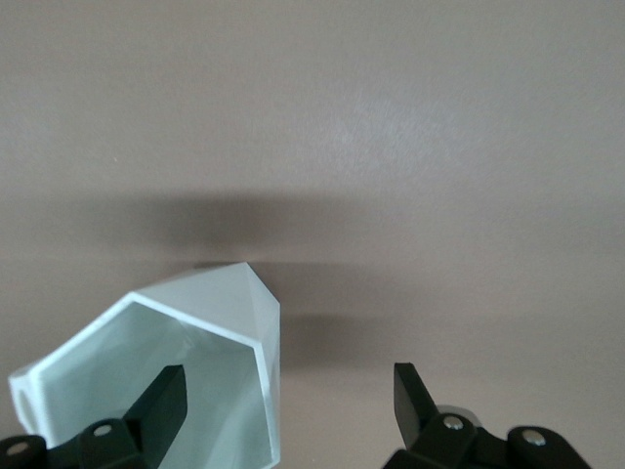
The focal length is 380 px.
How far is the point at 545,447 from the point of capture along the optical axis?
0.09 metres

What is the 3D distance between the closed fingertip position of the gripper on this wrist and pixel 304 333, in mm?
65

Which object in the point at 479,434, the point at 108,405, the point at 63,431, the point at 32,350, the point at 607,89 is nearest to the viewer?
the point at 479,434

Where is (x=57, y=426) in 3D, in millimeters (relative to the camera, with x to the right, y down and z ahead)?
(-93, 68, 135)

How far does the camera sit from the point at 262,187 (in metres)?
0.21

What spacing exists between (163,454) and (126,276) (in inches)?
4.83

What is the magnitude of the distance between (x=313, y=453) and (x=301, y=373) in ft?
0.18

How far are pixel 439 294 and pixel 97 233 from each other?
20.5 centimetres

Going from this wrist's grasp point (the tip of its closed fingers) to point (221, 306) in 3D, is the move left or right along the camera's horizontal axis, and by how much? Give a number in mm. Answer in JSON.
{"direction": "left", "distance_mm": 29}

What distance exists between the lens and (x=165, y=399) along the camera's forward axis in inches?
5.15

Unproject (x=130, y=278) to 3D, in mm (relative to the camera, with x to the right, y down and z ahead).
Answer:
(-109, 25, 223)

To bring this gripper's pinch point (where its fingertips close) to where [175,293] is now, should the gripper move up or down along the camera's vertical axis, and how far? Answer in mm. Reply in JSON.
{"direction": "up", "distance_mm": 35}

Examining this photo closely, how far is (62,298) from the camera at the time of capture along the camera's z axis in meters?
0.22

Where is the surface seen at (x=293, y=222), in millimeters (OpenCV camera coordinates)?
(-12, -8, 218)

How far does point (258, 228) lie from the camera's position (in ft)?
0.72

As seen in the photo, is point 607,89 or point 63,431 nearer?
point 63,431

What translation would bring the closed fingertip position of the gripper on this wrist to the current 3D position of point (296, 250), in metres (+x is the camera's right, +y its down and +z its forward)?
(0.000, -0.051, 0.057)

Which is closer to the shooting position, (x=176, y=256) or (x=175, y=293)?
(x=175, y=293)

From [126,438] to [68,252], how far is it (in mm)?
157

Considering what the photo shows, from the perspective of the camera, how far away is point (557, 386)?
0.763ft

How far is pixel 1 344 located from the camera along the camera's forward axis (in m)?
0.23

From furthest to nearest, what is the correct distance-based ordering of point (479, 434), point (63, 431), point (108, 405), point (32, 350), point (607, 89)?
point (32, 350)
point (607, 89)
point (108, 405)
point (63, 431)
point (479, 434)

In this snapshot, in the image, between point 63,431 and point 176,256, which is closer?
point 63,431

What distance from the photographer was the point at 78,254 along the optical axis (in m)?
0.22

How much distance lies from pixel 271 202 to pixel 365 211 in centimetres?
5.4

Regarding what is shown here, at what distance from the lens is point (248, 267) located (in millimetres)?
219

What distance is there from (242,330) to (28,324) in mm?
166
